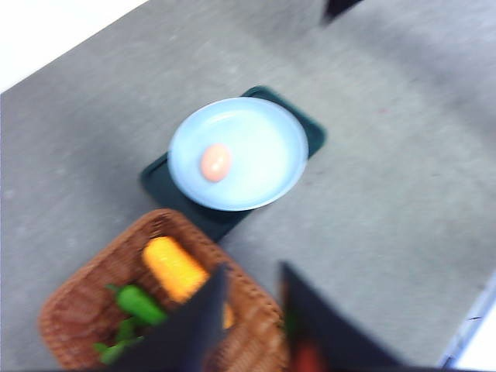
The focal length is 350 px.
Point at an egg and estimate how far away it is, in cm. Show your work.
Location: (215, 158)
Edge pixels: (201, 162), (231, 162)
Size in pixels = 231 - 201 = 30 px
Real size ≈ 4.5 cm
Distance from the camera = focal length × real size / size in pixels = 350 × 4.5 / 30 = 52.5 cm
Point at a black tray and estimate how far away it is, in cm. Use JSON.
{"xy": [215, 224], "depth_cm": 49.9}
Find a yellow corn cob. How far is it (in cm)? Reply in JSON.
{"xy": [178, 271], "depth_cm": 40.9}
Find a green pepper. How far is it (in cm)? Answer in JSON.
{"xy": [135, 301], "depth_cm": 40.9}
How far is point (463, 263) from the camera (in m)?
0.46
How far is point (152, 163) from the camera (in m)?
0.55
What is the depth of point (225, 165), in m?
0.53
